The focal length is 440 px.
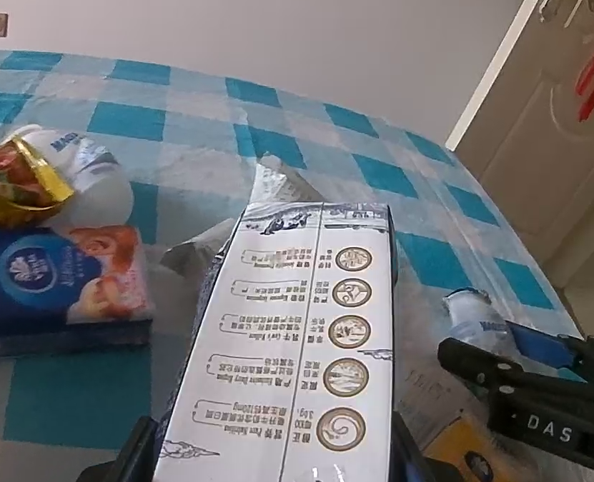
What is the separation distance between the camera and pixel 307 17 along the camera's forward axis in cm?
130.0

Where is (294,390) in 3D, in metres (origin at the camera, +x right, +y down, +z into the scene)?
(0.000, 0.034, 0.095)

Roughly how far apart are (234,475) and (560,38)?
4.209 feet

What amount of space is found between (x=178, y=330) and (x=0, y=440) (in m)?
0.089

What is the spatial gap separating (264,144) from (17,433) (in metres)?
0.280

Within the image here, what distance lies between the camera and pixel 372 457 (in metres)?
0.082

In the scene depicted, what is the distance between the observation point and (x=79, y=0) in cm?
118.0

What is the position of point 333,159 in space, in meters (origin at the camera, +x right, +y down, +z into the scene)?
(0.032, -0.071, 0.375)

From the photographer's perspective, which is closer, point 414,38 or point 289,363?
point 289,363

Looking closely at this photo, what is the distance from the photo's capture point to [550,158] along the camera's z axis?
124.5cm

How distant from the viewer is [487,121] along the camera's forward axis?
109.2 cm

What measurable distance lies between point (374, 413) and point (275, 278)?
0.159 feet

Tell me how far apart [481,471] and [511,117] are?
1.171 meters

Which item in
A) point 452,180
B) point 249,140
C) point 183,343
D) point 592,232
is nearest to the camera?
point 183,343

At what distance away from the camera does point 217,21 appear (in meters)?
1.290

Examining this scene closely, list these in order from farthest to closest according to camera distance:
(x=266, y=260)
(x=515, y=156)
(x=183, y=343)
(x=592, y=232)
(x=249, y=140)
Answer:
(x=592, y=232), (x=515, y=156), (x=249, y=140), (x=183, y=343), (x=266, y=260)

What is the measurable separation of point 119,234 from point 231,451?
12.3 centimetres

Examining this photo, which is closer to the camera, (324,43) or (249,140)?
(249,140)

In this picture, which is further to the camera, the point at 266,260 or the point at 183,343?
the point at 183,343

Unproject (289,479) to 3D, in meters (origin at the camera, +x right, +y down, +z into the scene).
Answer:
(-0.001, 0.048, 0.079)

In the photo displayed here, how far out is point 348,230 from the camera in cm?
13.8

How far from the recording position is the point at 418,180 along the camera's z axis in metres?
0.420

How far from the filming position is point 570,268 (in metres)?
1.793
